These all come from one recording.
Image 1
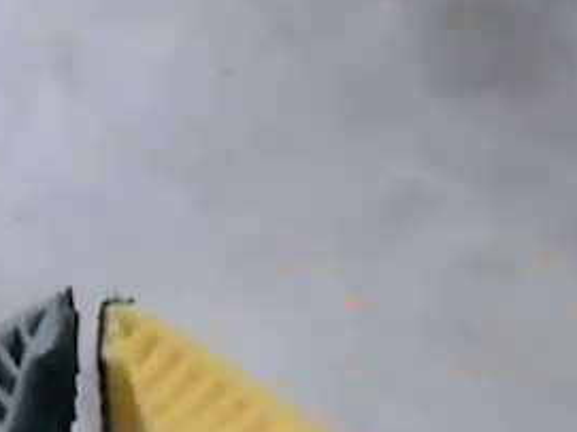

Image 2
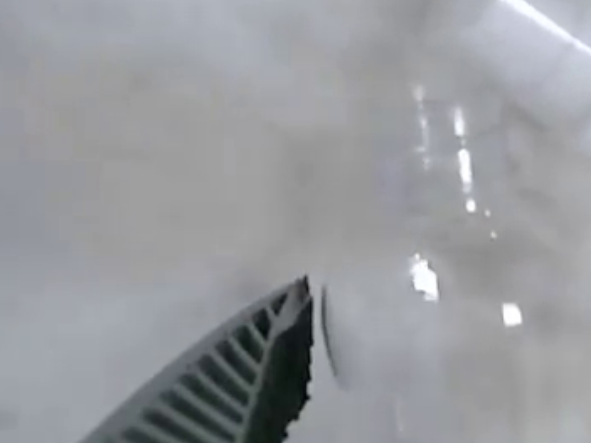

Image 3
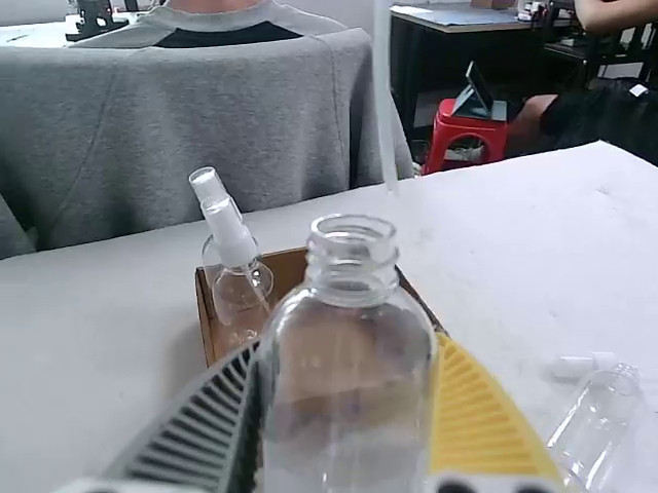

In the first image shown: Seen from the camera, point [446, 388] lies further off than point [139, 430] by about 5.6 centimeters.
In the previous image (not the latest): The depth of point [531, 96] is 12.2 centimeters.
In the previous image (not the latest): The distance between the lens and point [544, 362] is 13.4 centimeters.
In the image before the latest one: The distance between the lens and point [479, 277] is 13.1 centimeters.
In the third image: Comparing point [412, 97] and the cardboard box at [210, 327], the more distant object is point [412, 97].
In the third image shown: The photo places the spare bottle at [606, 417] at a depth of 32.9 centimeters.
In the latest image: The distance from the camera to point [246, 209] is 58.7 centimeters.
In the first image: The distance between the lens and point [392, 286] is 17.0 centimeters.
